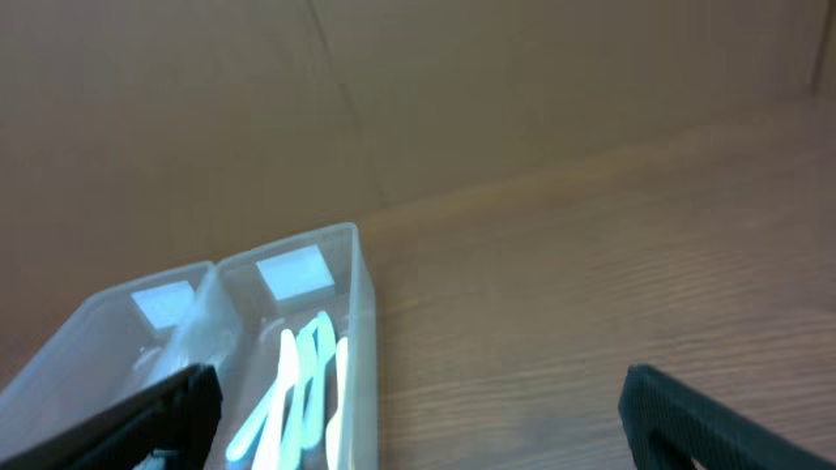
For the fingertips to be even with the white plastic utensil handle located at x=271, y=431, the arm must advance 21.4 cm.
Measured against the claw, the white plastic utensil handle located at x=271, y=431 lies left.
The TCP, moving up or down in the tool frame to center on the white plastic utensil handle located at x=271, y=431, needs to go 26.7 cm down.
